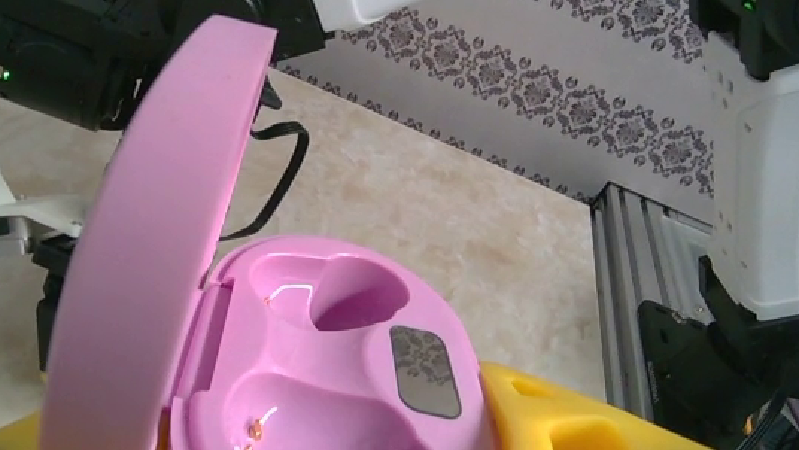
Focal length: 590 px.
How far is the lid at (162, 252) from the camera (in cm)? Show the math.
Real size ≈ 1.2 cm
Opposite edges: (83, 228), (209, 266)
Apparent size = √((209 - 83)² + (266 - 228)²) = 132 px
Depth = focal length × real size / apparent size = 590 × 1.2 / 132 = 5.4 cm
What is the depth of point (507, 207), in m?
0.62
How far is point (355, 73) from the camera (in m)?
0.77
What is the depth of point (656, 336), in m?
0.52
